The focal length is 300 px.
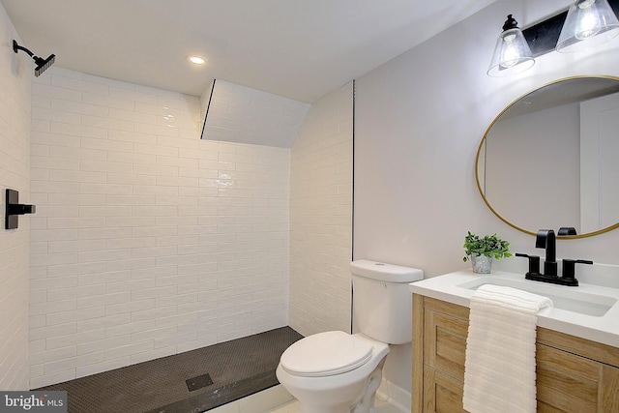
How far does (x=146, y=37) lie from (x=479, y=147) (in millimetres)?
1966

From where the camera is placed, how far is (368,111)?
219 cm

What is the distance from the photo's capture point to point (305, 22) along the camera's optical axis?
1619 mm

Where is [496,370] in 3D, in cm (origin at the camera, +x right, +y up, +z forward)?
(60, -53, 96)

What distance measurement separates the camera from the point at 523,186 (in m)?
1.40

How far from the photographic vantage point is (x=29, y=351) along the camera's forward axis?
77.6 inches

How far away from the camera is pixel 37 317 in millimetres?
2010

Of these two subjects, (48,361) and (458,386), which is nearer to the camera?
(458,386)

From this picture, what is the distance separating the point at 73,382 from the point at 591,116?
10.9 feet

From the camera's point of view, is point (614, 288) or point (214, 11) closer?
point (614, 288)

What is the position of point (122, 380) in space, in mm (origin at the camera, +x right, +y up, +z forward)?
(-1323, -1230, 2104)

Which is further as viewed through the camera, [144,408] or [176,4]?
[144,408]

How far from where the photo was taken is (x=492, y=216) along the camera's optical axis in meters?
1.50

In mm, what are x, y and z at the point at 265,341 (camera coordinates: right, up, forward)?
(-400, -1230, 2703)

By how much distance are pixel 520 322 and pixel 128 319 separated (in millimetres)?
2544

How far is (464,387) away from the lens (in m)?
1.04

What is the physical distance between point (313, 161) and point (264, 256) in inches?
41.7

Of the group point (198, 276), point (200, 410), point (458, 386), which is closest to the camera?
point (458, 386)

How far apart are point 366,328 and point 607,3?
1846mm

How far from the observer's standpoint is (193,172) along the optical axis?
260 cm

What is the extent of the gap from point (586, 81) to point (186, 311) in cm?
292

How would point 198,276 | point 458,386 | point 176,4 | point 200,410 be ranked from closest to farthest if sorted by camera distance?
point 458,386, point 176,4, point 200,410, point 198,276

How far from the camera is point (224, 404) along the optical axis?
1825 mm
